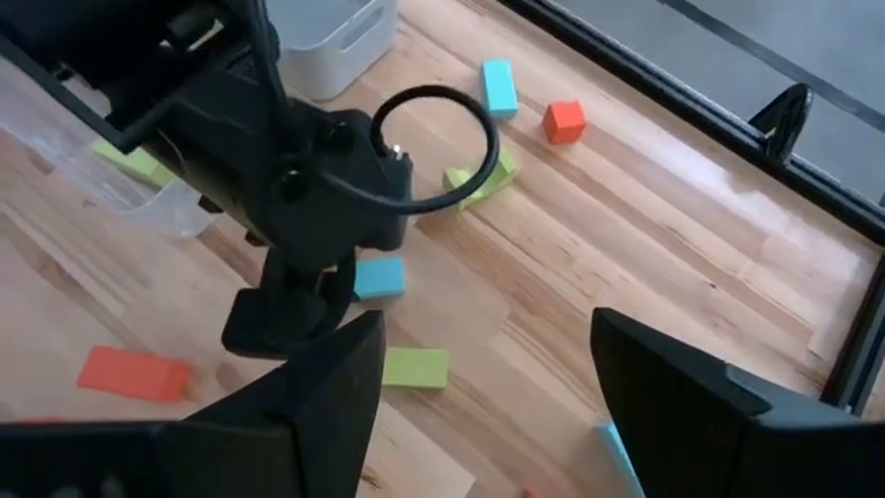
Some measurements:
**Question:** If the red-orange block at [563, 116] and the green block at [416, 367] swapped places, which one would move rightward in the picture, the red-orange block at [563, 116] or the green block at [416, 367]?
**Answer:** The green block.

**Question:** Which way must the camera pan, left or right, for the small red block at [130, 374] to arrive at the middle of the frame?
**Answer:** Left.

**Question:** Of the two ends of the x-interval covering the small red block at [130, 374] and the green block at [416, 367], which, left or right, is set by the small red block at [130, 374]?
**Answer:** Left.

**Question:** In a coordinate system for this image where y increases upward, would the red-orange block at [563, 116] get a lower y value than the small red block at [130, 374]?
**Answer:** No.

